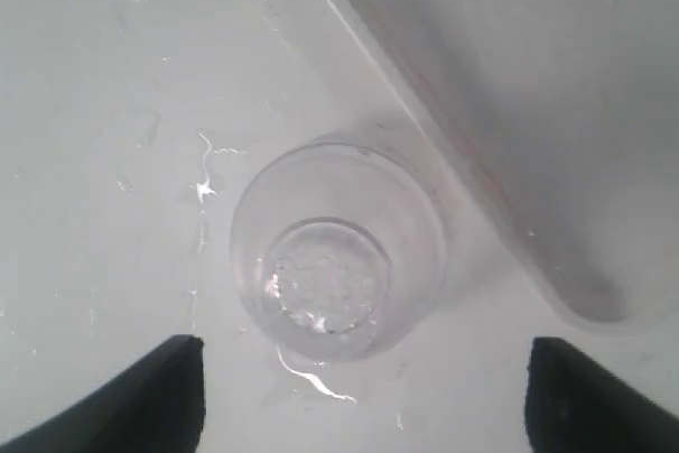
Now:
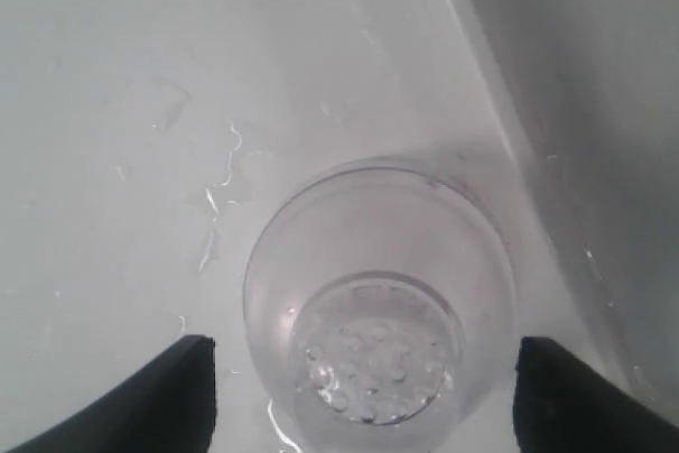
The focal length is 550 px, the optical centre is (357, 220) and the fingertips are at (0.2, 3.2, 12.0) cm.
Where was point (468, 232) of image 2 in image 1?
[396, 186]
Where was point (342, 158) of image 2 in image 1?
[289, 142]
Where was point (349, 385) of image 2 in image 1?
[310, 307]
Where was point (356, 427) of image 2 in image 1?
[324, 338]
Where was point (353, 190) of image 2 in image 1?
[301, 164]
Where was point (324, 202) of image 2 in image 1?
[279, 178]
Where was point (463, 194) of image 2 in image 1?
[388, 157]
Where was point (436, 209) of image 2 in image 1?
[368, 170]
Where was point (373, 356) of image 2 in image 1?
[323, 281]
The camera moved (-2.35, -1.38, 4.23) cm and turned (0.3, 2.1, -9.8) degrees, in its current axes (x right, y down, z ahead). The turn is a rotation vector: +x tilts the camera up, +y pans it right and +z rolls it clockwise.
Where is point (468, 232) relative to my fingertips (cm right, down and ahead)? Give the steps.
In image 1: (396, 186)
Lens distortion: small
Corrected for the turn = (396, 186) rotated by (-0.3, -2.1, 9.8) degrees = (381, 194)
Parallax in x = 381 - 468 = -87 px
Pixels from centre = 381 - 357 = 24 px
Depth = (focal length · move right - pixels from centre · move ahead) / parallax = (550 · (-2.35) - 24 · 4.23) / (-87) = (-1292.5 - 101.52) / (-87) = -1394.02 / (-87) = 16.0 cm
Right of the camera = (x - centre x) · depth / focal length = (468 - 357) · 16.0 / 550 = 3.2 cm
Down from the camera = (y - centre y) · depth / focal length = (232 - 220) · 16.0 / 550 = 0.3 cm
From the fingertips = (right, down, depth) - fingertips = (3.2, 0.3, 16.0) - (0.2, 3.2, 12.0) = (3.0, -2.9, 4.0) cm
Between the fingers? no
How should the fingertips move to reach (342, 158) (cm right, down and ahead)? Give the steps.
In image 1: (289, 142)
Lens distortion: small
Corrected for the turn = (289, 142) rotated by (-0.3, -2.1, 9.8) degrees = (283, 132)
Parallax in x = 283 - 342 = -59 px
Pixels from centre = 283 - 357 = -74 px
Depth = (focal length · move right - pixels from centre · move ahead) / parallax = (550 · (-2.35) - (-74) · 4.23) / (-59) = (-1292.5 - (-313.02)) / (-59) = -979.48 / (-59) = 16.6 cm
Right of the camera = (x - centre x) · depth / focal length = (342 - 357) · 16.6 / 550 = -0.5 cm
Down from the camera = (y - centre y) · depth / focal length = (158 - 220) · 16.6 / 550 = -1.9 cm
From the fingertips = (right, down, depth) - fingertips = (-0.5, -1.9, 16.6) - (0.2, 3.2, 12.0) = (-0.7, -5.1, 4.6) cm
Between the fingers? no
